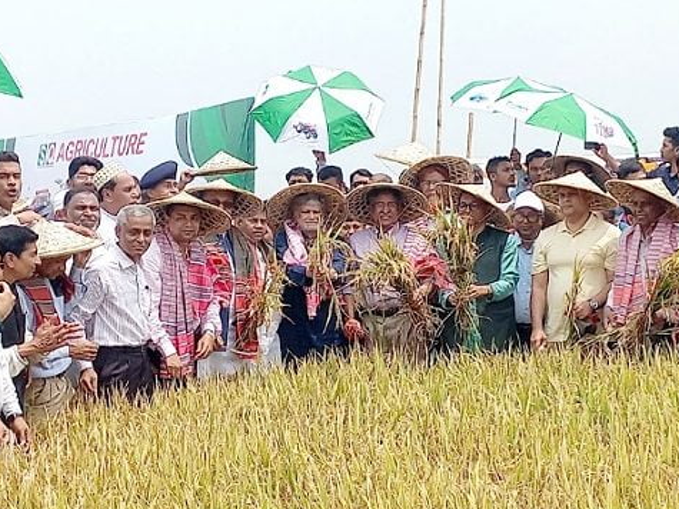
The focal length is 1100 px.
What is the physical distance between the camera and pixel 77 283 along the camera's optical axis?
486cm

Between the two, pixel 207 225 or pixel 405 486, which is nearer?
pixel 405 486

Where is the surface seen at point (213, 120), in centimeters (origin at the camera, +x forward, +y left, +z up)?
(926, 105, 112)

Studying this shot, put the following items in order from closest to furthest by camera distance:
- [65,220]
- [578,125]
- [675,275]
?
[675,275]
[65,220]
[578,125]

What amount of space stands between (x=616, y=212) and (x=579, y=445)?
266cm

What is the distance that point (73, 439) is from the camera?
430cm

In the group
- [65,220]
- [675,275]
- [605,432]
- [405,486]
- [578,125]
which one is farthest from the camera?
[578,125]

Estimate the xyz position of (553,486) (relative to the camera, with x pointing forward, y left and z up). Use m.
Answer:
(3.20, -0.63, -0.69)

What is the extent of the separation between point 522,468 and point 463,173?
8.12ft

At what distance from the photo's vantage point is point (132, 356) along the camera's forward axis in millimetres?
4881

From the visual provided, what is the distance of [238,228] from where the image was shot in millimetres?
5523

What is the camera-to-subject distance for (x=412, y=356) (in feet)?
17.1

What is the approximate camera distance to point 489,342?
5.34 metres

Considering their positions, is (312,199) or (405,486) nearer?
(405,486)

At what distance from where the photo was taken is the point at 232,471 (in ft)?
12.0

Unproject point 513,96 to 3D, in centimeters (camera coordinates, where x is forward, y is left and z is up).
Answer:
(763, -122, 111)

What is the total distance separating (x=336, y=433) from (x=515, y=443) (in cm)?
69

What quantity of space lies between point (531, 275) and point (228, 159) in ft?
7.70

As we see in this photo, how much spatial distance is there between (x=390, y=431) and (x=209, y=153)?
5560mm

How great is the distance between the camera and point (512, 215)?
18.5 feet

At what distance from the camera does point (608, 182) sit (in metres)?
5.09

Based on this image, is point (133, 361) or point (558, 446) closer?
point (558, 446)

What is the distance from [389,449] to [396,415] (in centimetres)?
57
